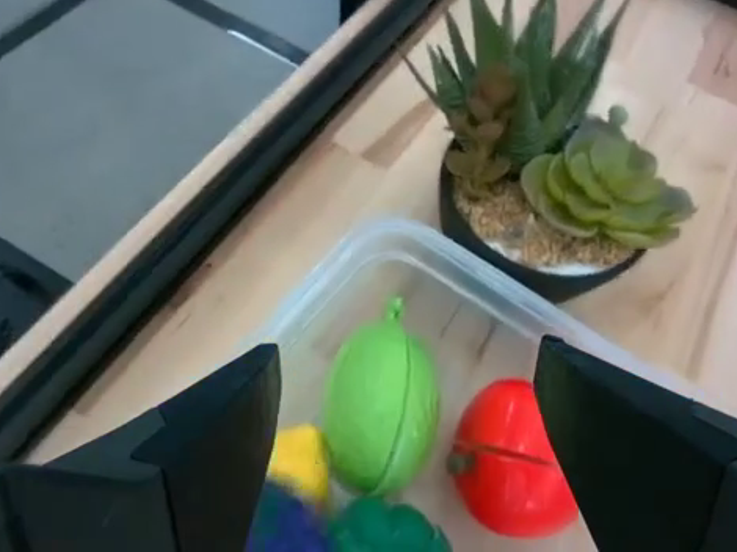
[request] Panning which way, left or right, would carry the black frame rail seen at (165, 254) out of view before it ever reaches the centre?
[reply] Right
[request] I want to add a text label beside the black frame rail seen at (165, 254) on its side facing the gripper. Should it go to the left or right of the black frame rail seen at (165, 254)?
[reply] Right
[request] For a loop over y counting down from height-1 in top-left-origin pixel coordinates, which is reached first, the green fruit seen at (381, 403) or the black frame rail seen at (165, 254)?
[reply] The green fruit
